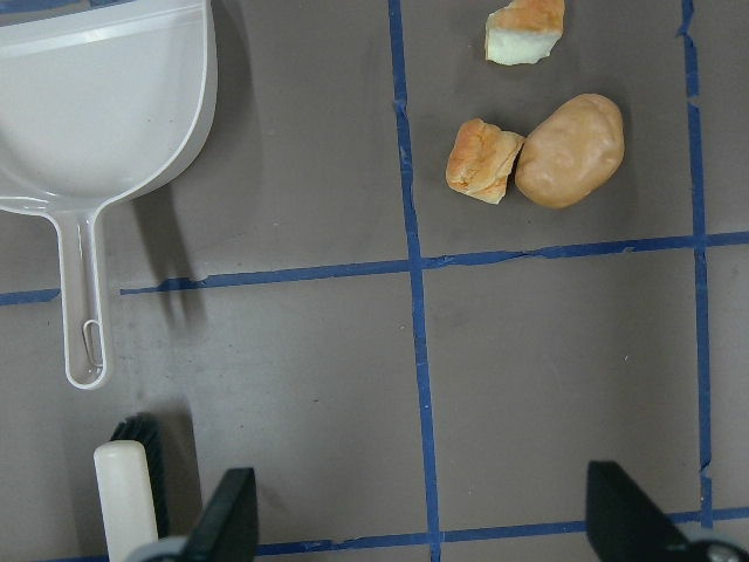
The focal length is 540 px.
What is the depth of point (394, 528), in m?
0.473
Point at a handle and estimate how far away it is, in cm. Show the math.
Pixel: (82, 268)
Endpoints: (63, 301), (106, 297)
Size in the image = sqrt((106 - 63)^2 + (301 - 297)^2) = 43 px
Actual size: about 2.9 cm
Depth = focal length * actual size / size in the image = 540 * 2.9 / 43 = 36.4 cm
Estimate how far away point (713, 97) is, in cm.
44.0
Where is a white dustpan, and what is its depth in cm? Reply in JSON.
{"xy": [108, 88], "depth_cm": 44.3}
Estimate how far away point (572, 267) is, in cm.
45.3
